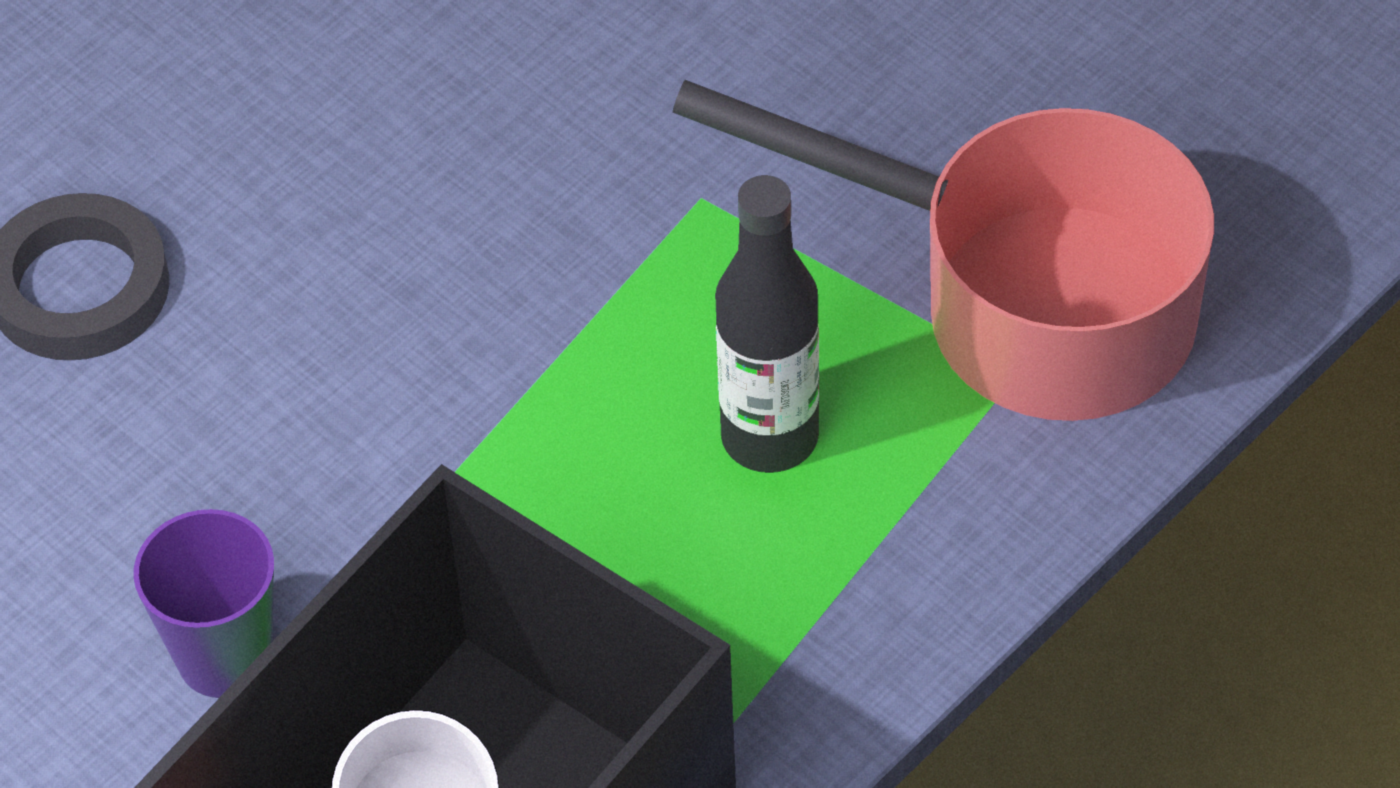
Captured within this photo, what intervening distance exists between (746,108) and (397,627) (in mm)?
401

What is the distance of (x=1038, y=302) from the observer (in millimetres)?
2425

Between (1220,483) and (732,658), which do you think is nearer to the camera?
(732,658)

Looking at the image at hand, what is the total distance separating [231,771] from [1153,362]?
0.618 meters

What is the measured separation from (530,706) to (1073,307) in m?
0.434

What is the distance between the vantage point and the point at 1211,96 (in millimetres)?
2523

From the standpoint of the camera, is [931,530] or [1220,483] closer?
[931,530]

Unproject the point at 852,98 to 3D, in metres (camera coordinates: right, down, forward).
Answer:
(0.099, -0.191, 2.530)

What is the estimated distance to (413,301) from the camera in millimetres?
2444

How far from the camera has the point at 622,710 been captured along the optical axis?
87.49 inches

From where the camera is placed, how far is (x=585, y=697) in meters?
2.243

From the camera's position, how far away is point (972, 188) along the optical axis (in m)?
2.418

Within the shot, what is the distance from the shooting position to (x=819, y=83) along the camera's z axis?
2538 mm

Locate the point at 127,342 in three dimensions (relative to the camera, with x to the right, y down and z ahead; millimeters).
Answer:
(-356, -32, 2429)

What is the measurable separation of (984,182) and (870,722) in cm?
36.9

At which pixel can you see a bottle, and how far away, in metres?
(767, 337), 2.249 metres

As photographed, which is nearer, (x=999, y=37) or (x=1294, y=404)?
(x=999, y=37)

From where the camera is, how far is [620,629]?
7.047 feet
